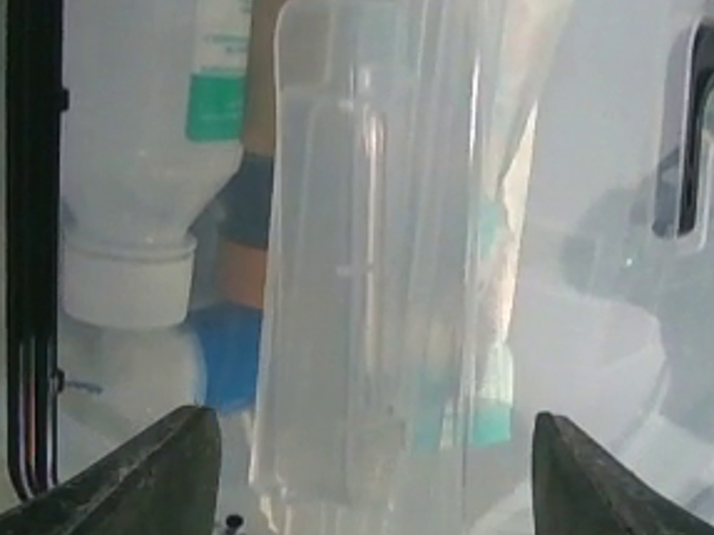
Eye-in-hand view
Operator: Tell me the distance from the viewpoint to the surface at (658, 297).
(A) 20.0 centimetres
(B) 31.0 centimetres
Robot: A
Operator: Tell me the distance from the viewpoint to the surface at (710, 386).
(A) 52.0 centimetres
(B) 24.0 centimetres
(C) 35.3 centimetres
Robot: B
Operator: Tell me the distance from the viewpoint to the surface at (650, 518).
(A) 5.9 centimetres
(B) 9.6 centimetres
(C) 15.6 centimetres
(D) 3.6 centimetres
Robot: B
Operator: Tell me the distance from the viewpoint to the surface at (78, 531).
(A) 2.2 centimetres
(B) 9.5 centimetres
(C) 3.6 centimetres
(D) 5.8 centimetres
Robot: B
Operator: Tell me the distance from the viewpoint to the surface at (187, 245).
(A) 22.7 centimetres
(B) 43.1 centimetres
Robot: A
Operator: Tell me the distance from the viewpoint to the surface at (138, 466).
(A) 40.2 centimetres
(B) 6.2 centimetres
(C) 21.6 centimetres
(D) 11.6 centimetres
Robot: D
